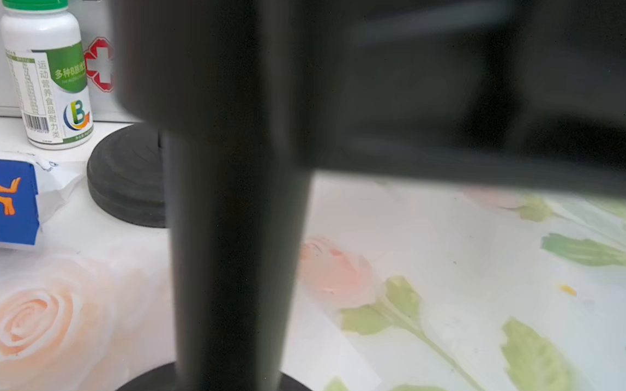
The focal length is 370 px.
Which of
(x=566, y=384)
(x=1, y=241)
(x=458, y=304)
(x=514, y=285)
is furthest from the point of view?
(x=514, y=285)

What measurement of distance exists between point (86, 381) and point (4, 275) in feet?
0.25

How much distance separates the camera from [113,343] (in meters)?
0.14

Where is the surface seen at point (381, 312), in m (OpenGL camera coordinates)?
(0.031, -0.055, -0.196)

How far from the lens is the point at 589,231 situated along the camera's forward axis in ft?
0.98

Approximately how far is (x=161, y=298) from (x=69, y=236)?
0.07 m

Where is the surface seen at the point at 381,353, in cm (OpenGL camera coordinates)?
(2.9, -6.7, -17.7)

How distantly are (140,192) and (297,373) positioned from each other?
13.0cm

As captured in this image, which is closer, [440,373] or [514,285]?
[440,373]

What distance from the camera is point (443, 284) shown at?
0.734 feet

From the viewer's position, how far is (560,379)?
0.628ft

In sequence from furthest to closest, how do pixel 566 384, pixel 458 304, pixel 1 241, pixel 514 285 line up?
pixel 514 285
pixel 458 304
pixel 566 384
pixel 1 241

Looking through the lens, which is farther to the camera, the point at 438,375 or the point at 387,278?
the point at 387,278

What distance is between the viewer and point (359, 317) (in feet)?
0.63

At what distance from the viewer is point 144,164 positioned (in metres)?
0.22

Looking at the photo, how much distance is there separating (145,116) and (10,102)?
1.085ft

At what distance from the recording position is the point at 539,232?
0.29m

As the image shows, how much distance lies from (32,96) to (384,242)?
257mm

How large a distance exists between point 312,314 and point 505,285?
0.381 feet

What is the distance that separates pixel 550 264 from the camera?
260 millimetres

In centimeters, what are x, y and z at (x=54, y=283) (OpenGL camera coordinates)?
(-12.9, -4.1, -15.9)

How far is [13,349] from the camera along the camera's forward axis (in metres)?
0.13

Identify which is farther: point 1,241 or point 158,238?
point 158,238
